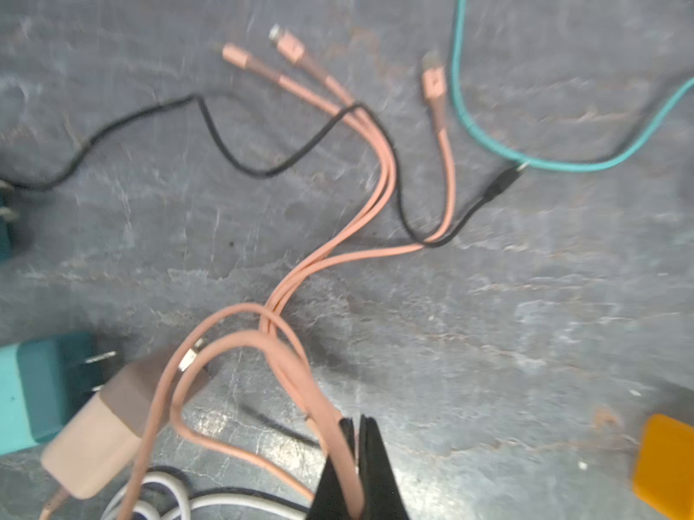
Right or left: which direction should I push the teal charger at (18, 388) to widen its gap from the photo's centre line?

left

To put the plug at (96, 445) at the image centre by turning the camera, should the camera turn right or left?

left

